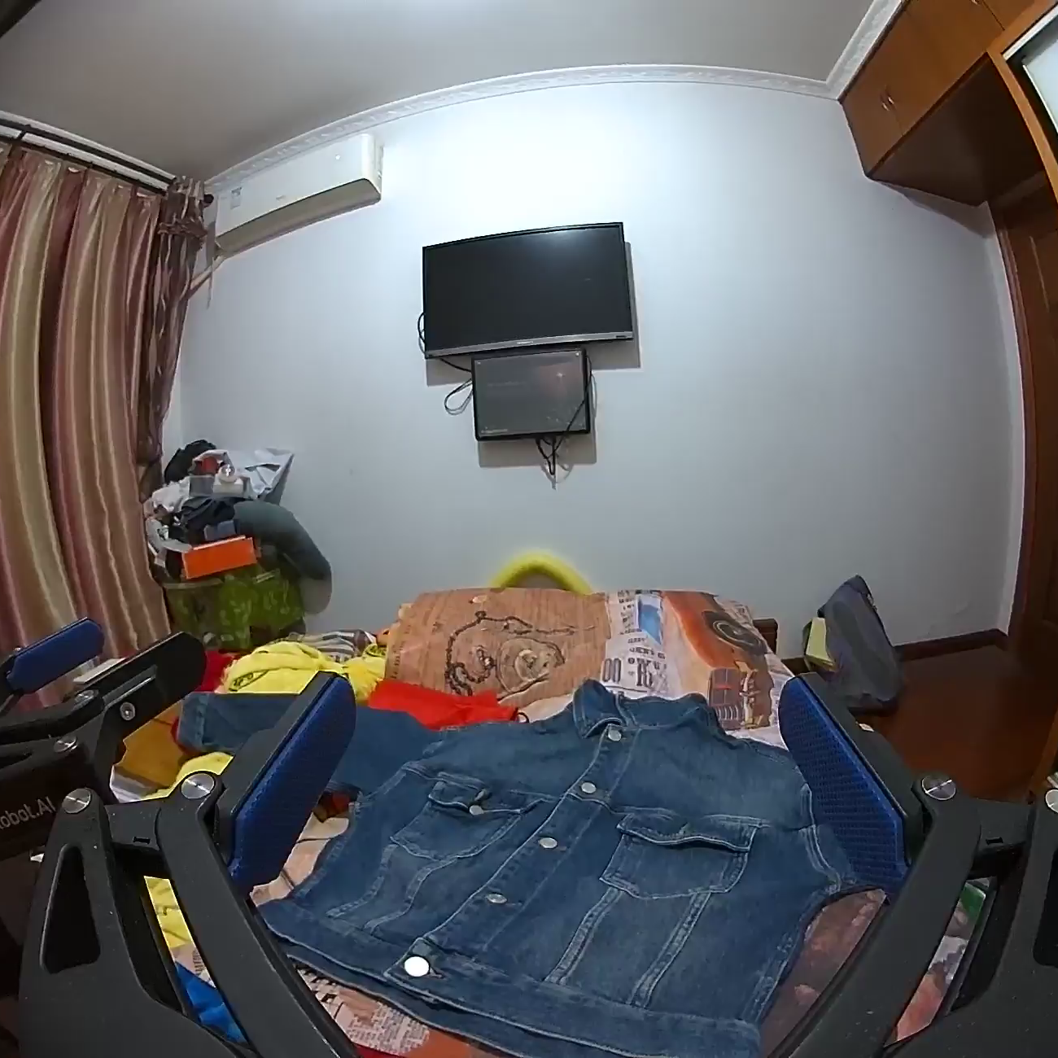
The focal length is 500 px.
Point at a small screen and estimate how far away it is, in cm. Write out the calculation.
Position in the image: (532, 393)
Opposite edges: (473, 398), (587, 390)
Size in pixels = √((587 − 473)² + (398 − 390)²) = 114 px
True size ≈ 39.0 cm
Depth = focal length × true size / size in pixels = 500 × 39.0 / 114 = 171.1 cm
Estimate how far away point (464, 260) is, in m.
1.569
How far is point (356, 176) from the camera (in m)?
1.464
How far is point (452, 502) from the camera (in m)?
1.807
